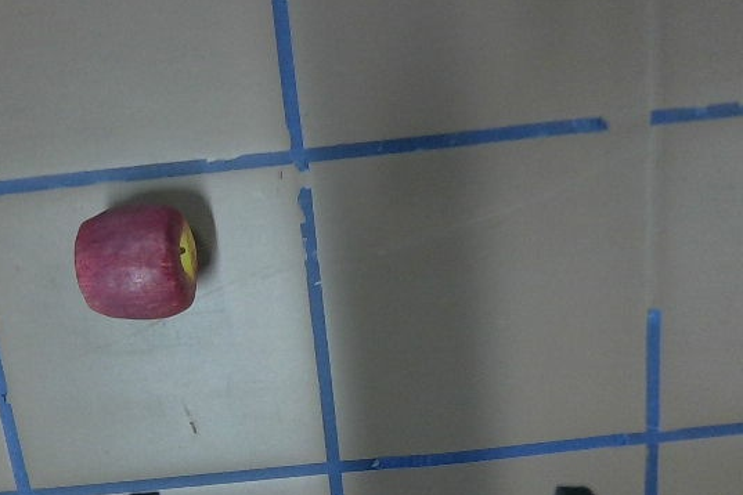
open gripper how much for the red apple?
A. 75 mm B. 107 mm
A
